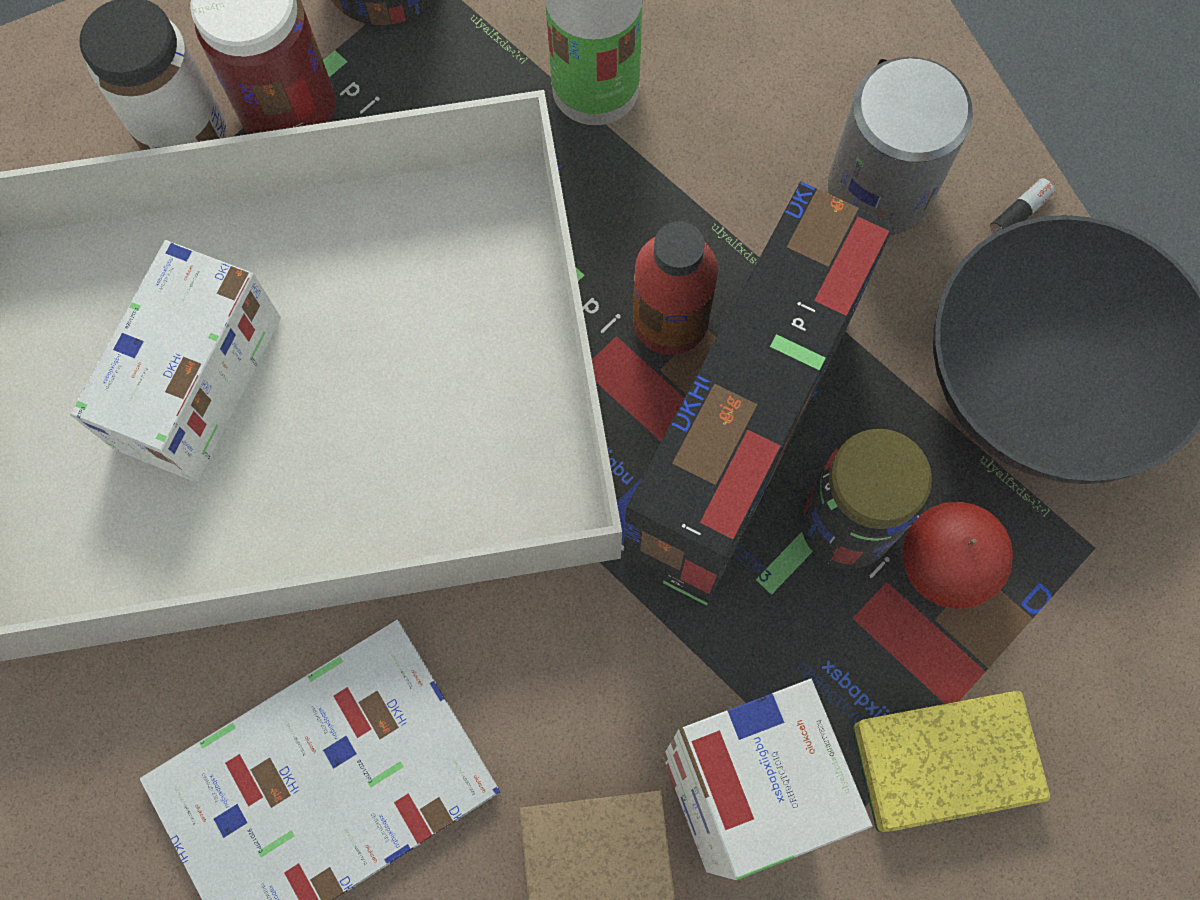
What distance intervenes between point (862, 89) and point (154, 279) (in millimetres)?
457

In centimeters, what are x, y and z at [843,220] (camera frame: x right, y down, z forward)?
(13.8, -13.0, 75.2)

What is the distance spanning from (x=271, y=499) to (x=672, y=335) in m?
0.281

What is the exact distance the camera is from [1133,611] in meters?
0.838

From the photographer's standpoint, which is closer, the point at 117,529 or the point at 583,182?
the point at 117,529

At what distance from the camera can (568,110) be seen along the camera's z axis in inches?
36.76

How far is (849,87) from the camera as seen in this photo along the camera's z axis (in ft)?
3.110

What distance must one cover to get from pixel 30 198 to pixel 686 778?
0.573 metres

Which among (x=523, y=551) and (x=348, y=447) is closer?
(x=523, y=551)

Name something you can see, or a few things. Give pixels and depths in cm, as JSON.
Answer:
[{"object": "box", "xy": [751, 393], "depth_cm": 72.3}, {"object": "can", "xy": [901, 139], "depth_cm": 81.2}]

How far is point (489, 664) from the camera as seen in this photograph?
2.729ft

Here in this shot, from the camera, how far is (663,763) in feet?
2.669

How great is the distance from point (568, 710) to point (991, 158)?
48.3cm

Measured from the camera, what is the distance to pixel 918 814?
777 mm

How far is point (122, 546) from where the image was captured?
85.2 centimetres

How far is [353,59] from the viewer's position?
0.957 metres

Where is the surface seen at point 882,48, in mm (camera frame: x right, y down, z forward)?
(204, -290, 957)
